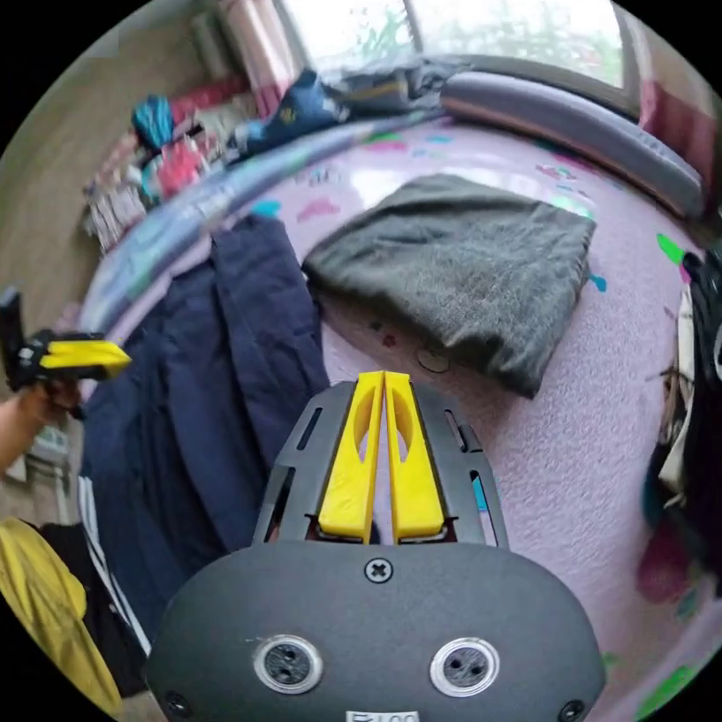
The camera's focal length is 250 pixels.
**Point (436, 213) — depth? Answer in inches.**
12.4 inches

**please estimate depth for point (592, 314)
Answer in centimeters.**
24.9 centimeters

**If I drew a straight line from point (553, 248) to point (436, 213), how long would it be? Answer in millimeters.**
169 millimeters

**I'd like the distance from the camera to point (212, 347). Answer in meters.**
0.352 meters

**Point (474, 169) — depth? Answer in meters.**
0.477 meters

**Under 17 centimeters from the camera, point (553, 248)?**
no

